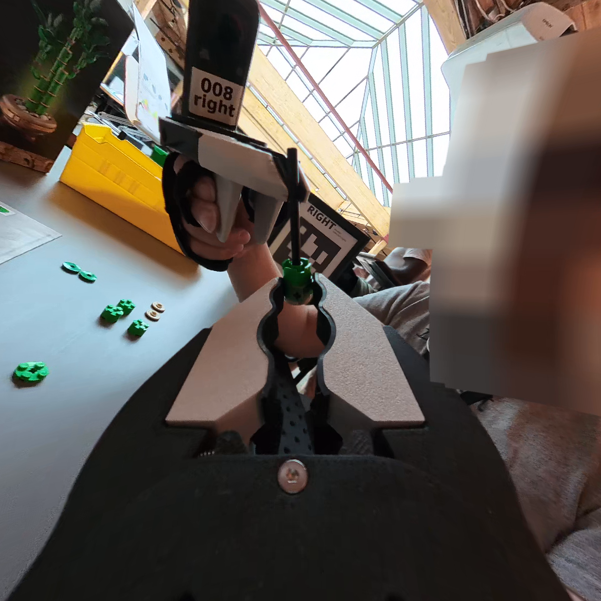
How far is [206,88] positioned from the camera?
0.639 ft

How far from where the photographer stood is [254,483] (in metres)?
0.049

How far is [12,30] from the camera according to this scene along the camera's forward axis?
277mm

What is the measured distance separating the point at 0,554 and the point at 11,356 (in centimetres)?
11.3

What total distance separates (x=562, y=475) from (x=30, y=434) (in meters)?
0.434

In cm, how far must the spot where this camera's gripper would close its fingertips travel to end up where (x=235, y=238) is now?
8.6

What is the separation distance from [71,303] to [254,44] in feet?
0.881

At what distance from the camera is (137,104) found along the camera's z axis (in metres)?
1.059

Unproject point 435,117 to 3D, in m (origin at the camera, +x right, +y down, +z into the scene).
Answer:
(2.629, -3.576, 4.920)

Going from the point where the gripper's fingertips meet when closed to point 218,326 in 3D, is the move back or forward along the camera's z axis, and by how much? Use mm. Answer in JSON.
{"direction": "back", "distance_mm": 57}

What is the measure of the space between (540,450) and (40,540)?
402 mm

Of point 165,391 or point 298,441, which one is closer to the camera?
point 165,391

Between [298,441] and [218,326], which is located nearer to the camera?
[218,326]

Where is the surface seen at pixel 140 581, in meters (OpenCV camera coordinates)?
(-0.024, 0.043, 0.038)

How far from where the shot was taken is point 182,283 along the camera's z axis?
43.9cm

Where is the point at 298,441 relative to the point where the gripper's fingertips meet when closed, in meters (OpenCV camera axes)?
(-0.002, 0.172, 0.128)

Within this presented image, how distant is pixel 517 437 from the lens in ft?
0.911

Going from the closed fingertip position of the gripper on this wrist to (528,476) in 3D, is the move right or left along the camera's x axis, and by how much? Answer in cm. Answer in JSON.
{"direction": "right", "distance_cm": 23.2}

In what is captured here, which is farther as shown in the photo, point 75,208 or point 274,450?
point 75,208

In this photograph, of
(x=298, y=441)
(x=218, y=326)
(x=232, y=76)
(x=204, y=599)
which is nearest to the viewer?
(x=204, y=599)

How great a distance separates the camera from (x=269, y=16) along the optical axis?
4.979 meters

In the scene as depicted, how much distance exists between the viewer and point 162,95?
1.240m

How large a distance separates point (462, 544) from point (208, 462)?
0.047m

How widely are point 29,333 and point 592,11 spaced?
3.363 metres

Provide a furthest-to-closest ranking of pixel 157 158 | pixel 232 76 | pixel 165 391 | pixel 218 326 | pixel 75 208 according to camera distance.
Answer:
pixel 157 158 > pixel 75 208 > pixel 232 76 > pixel 218 326 > pixel 165 391

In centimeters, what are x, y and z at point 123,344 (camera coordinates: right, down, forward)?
(-17.1, 4.2, 24.4)

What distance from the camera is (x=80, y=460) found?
150 mm
